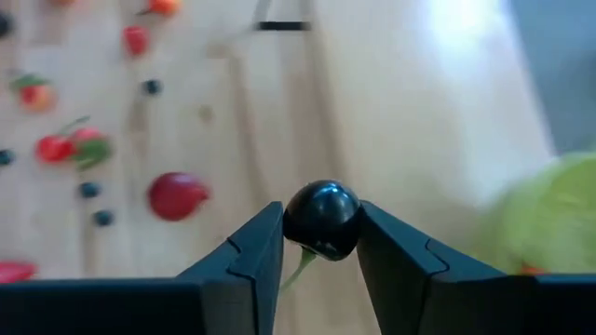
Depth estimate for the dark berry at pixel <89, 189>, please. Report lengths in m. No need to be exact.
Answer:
0.29m
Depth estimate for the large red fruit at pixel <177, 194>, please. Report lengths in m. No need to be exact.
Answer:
0.28m
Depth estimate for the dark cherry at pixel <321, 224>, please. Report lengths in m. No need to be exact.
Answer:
0.09m
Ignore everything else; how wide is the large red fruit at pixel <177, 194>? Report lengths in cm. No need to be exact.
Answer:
5cm
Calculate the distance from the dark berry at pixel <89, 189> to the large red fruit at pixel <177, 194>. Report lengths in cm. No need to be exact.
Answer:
9cm
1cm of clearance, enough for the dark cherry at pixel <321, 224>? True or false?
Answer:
false
